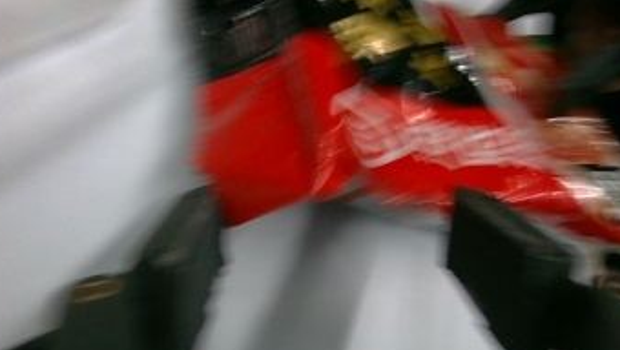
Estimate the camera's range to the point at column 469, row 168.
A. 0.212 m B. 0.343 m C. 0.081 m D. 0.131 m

D.

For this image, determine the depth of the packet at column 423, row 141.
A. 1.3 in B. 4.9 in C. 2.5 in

B.

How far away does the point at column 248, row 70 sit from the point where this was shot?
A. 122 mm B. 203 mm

A.

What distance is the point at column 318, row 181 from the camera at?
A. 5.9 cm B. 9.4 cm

B.

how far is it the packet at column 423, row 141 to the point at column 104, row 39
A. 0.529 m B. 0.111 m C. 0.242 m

B.

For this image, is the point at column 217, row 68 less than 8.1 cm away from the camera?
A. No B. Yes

A.

